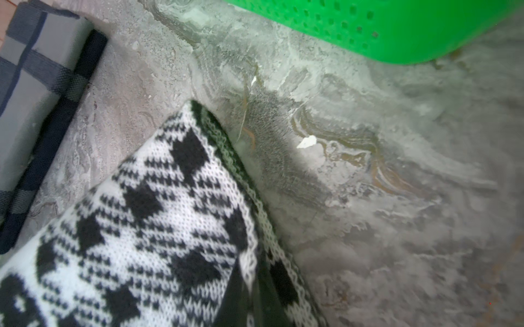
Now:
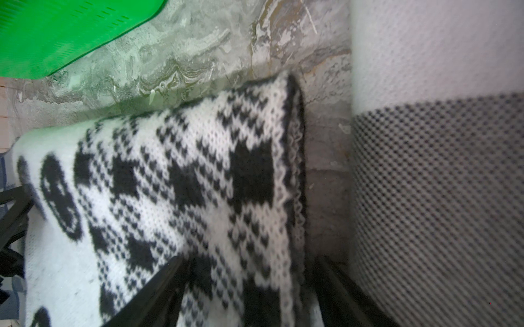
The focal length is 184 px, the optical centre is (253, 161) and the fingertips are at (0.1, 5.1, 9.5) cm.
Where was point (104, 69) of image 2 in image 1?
[251, 45]
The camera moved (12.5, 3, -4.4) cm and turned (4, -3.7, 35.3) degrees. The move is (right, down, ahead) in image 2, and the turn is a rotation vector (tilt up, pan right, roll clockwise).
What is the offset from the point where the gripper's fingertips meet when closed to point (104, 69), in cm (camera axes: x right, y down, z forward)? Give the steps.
Match in image 1: (251, 45)
Lens distortion: small
With the camera's turn undone = (251, 45) rotated by (-4, 3.7, -35.3) degrees = (202, 80)
Shift in x = 202 − 104 = 98 px
Pixels from centre = 202 − 253 = -51 px
Depth = (focal length × move right − pixels from centre × move ahead) ÷ shift = (184 × 12.5 − (-51) × (-4.4)) ÷ 98 = (2300 − 224.4) ÷ 98 = 2075.6 ÷ 98 = 21.2 cm
Right of the camera ≈ -17.2 cm
Down from the camera ≈ -10.0 cm
Offset = (right, down, depth) − fingertips = (-17.2, -10.0, 21.2) − (0.1, 5.1, 9.5) = (-17.3, -15.1, 11.7) cm
Would closing now pinch that exact spot? no
